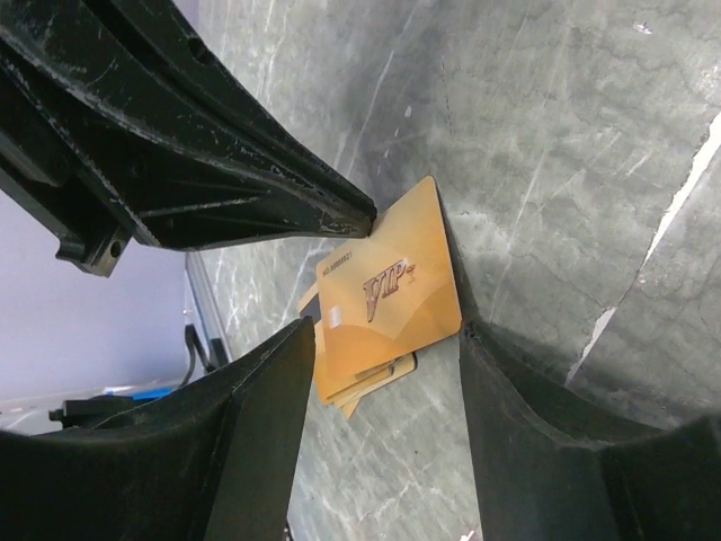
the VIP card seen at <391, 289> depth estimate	18cm
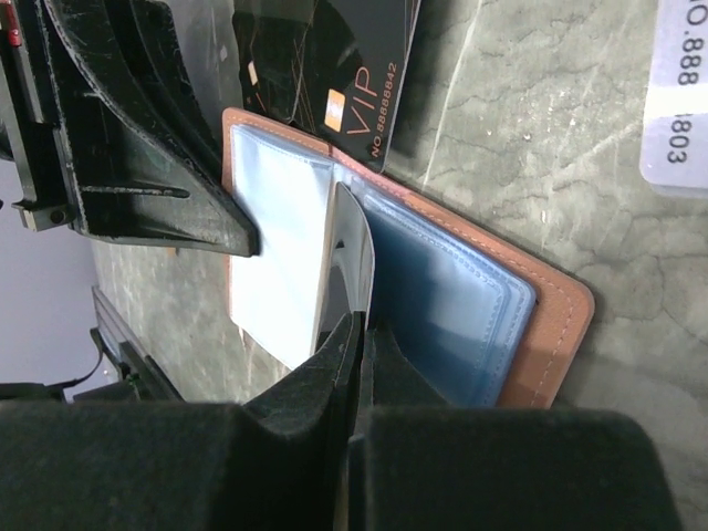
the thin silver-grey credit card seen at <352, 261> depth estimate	15cm
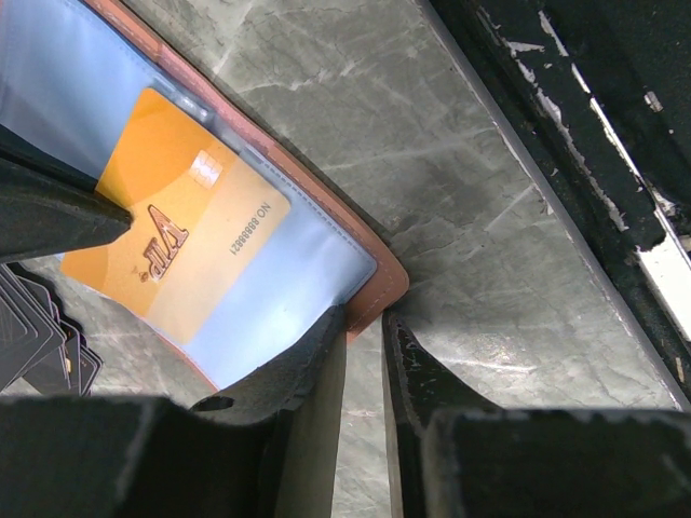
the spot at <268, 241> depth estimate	15cm
